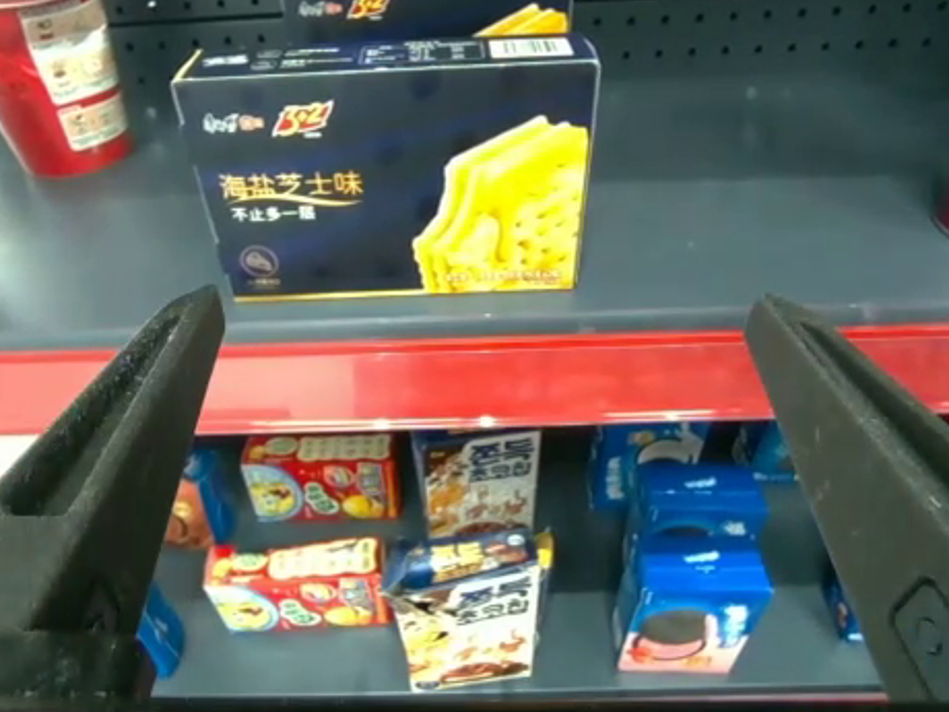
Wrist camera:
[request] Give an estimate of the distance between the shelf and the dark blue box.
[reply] 18.9 centimetres
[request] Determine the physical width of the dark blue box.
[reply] 10.4 centimetres
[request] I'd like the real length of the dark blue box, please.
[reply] 15.7 centimetres
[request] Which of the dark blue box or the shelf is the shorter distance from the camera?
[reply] The dark blue box
